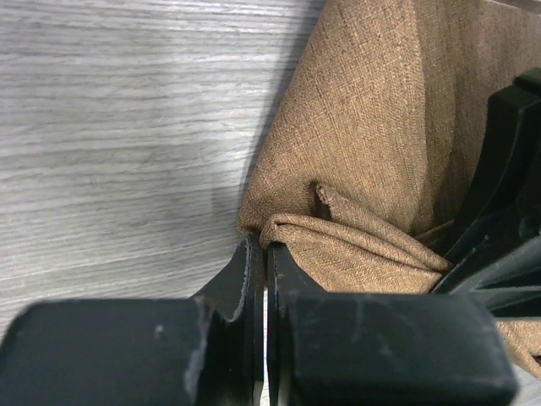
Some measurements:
Looking at the point at 368,154 and the point at 125,156, what sits nearer the lens is the point at 125,156.
The actual distance between the point at 323,122 and the point at 368,154 is close to 2.9 cm.
Between the point at 447,239 and the point at 181,215, the greater distance from the camera belongs to the point at 447,239.
